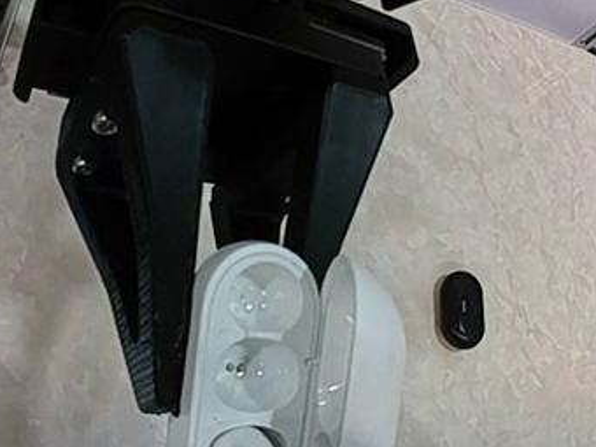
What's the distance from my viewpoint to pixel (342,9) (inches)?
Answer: 5.8 in.
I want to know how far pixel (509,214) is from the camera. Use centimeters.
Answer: 56.7 cm.
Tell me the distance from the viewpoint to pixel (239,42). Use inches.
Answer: Pixel (239,42) sits about 5.0 in away.
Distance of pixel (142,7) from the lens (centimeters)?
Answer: Maybe 11.4 cm.
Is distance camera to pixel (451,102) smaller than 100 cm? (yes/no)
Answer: yes
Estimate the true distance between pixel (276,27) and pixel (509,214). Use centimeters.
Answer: 48.5 cm
